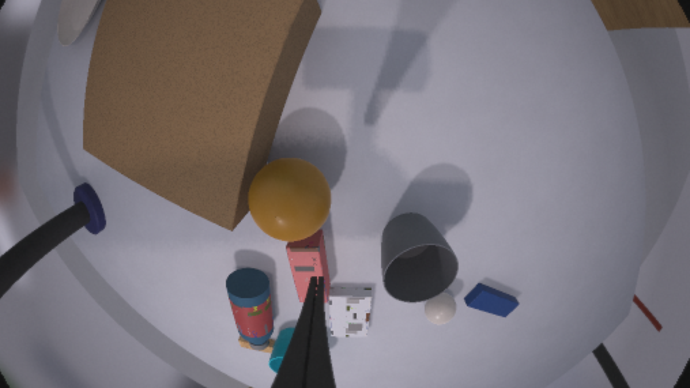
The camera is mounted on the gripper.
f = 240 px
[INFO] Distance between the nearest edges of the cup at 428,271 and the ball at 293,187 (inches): 2.2
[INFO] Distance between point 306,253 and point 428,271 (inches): 4.6
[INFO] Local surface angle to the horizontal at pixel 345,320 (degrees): 0
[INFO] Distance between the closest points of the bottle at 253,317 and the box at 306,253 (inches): 1.3
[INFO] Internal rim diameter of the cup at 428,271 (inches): 2.4
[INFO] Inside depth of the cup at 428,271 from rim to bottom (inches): 2.3
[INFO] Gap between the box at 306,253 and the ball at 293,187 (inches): 0.6
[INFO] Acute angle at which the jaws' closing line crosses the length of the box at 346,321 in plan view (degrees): 89
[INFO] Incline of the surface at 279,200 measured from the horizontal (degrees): 22
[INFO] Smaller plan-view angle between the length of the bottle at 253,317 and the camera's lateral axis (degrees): 83
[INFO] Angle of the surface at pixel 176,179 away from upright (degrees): 90
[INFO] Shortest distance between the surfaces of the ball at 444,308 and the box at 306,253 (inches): 4.5
